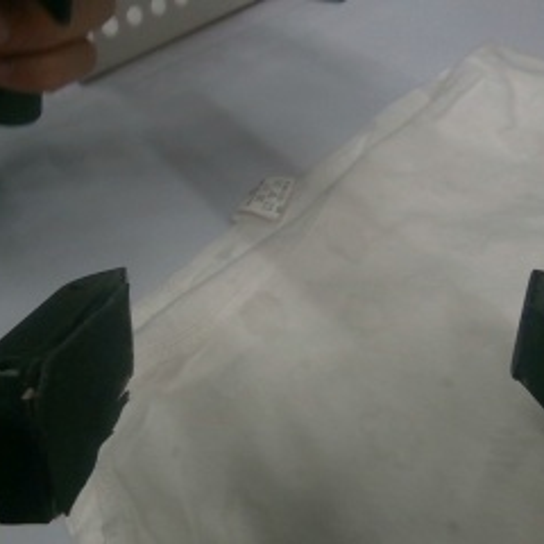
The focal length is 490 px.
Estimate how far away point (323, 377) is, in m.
0.146
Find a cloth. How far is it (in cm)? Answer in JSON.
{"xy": [332, 422], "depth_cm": 13.7}
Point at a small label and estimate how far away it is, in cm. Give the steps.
Position in the image: (266, 202)
Edge pixels: (249, 192), (289, 201)
Apparent span = √((289 − 249)² + (201 − 192)²) = 41 px
Actual span ≈ 1.8 cm
Distance = focal length × actual span / apparent span = 490 × 1.8 / 41 = 21.5 cm
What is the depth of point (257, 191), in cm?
20.6
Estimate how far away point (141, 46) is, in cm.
27.8
